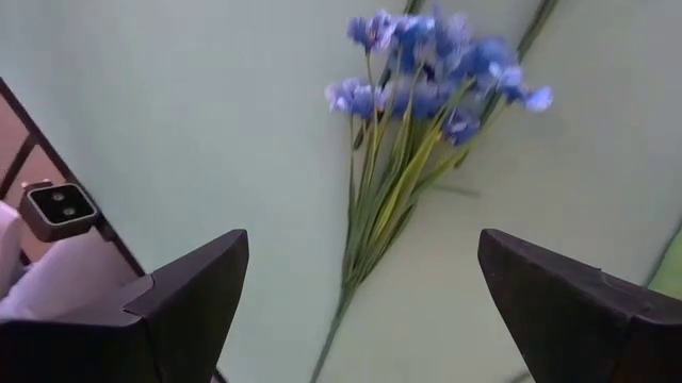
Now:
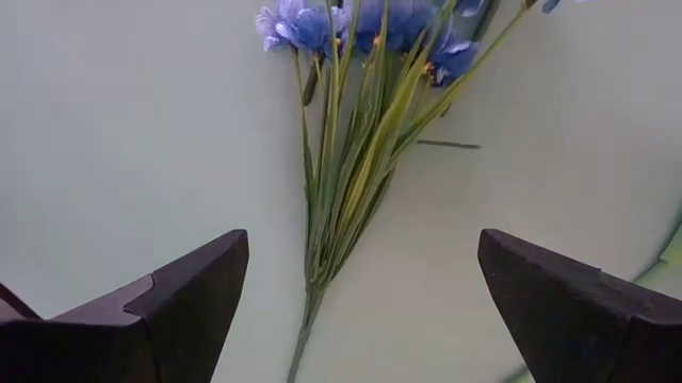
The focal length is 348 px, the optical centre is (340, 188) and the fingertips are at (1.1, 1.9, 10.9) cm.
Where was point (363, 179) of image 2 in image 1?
[390, 209]
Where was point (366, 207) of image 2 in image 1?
[391, 230]
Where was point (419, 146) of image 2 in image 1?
[436, 189]
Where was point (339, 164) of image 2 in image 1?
[374, 196]
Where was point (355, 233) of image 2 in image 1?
[382, 248]
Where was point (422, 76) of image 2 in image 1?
[438, 140]
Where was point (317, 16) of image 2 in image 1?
[366, 95]
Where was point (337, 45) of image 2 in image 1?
[377, 115]
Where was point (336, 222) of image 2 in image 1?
[367, 239]
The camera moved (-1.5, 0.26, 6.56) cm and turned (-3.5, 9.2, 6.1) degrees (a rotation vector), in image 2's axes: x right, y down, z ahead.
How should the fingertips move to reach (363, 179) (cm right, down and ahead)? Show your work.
In image 1: (390, 209)
Lens distortion: small
With the camera's turn undone = (390, 209) rotated by (3.5, -9.2, -6.1) degrees = (335, 185)
Parallax in x = 335 - 363 = -28 px
Pixels from centre = 335 - 340 = -5 px
Depth = (focal length × move right - pixels from centre × move ahead) / parallax = (348 × (-1.5) - (-5) × 6.56) / (-28) = (-522 - (-32.8)) / (-28) = -489.2 / (-28) = 17.5 cm
Right of the camera = (x - centre x) × depth / focal length = (363 - 340) × 17.5 / 348 = 1.2 cm
Down from the camera = (y - centre y) × depth / focal length = (179 - 188) × 17.5 / 348 = -0.5 cm
From the fingertips = (right, down, depth) - fingertips = (1.2, -0.5, 17.5) - (1.1, 1.9, 10.9) = (0.1, -2.4, 6.6) cm
Would closing now pinch that exact spot? no
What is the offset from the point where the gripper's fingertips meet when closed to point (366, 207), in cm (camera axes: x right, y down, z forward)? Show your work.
In image 1: (391, 230)
Lens distortion: small
With the camera's turn undone = (391, 230) rotated by (3.5, -9.2, -6.1) degrees = (338, 206)
Parallax in x = 338 - 366 = -28 px
Pixels from centre = 338 - 340 = -2 px
Depth = (focal length × move right - pixels from centre × move ahead) / parallax = (348 × (-1.5) - (-2) × 6.56) / (-28) = (-522 - (-13.12)) / (-28) = -508.88 / (-28) = 18.2 cm
Right of the camera = (x - centre x) × depth / focal length = (366 - 340) × 18.2 / 348 = 1.4 cm
Down from the camera = (y - centre y) × depth / focal length = (207 - 188) × 18.2 / 348 = 1.0 cm
From the fingertips = (right, down, depth) - fingertips = (1.4, 1.0, 18.2) - (1.1, 1.9, 10.9) = (0.3, -0.9, 7.3) cm
Would closing now pinch that exact spot? no
